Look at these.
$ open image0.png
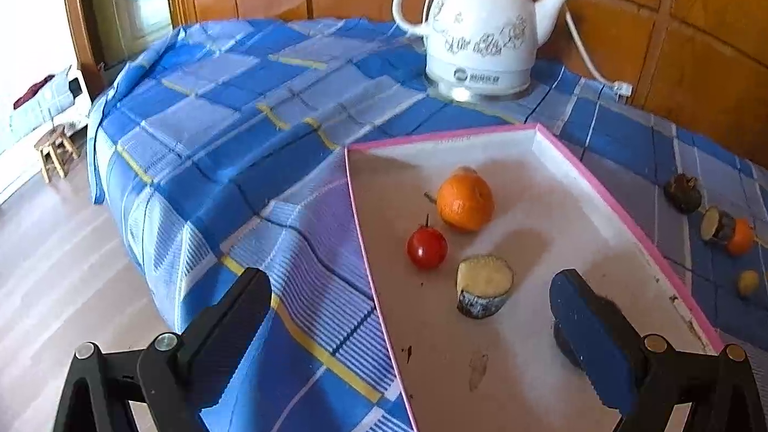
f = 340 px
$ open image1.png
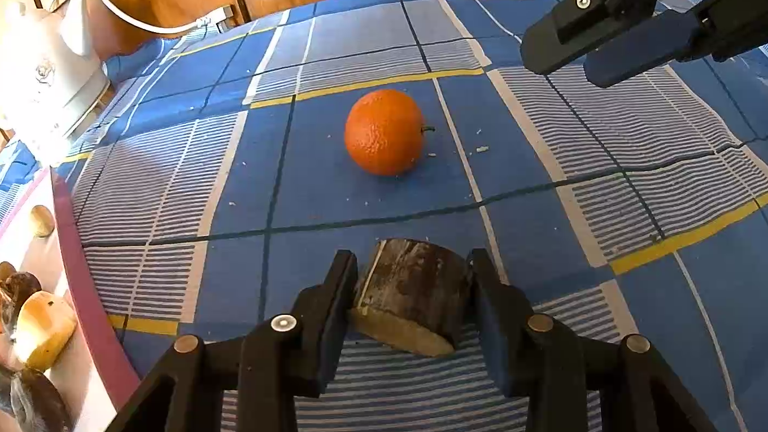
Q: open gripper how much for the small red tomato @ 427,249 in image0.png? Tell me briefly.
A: 26 millimeters or so.
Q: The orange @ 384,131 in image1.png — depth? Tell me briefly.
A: 138 millimeters.
